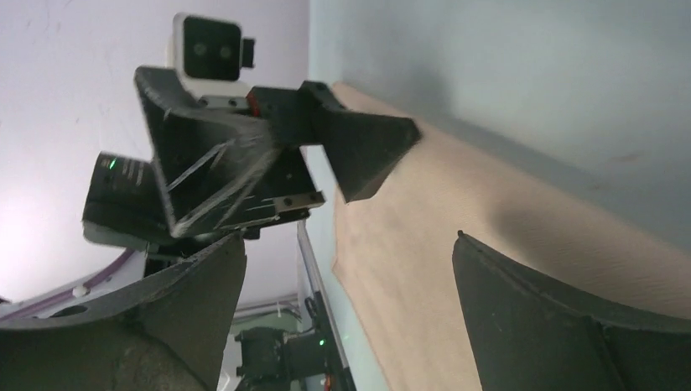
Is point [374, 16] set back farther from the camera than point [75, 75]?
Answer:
Nope.
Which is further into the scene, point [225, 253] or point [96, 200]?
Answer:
Point [96, 200].
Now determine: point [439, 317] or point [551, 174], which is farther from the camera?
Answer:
Point [439, 317].
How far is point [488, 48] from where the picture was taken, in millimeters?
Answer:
162 millimeters.
